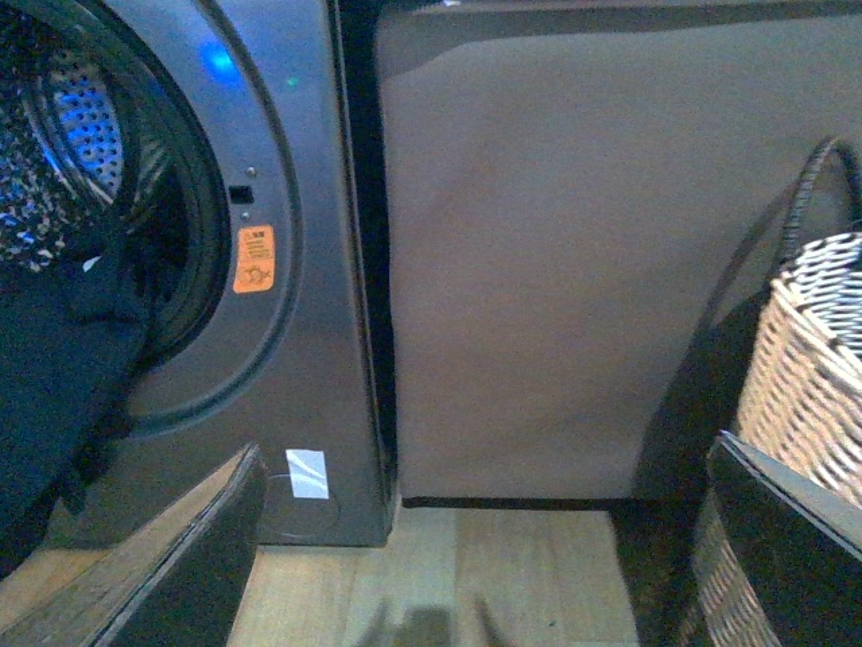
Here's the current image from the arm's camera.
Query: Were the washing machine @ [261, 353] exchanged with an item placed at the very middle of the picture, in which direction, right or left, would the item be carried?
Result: left
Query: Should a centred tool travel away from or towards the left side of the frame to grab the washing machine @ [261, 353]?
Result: towards
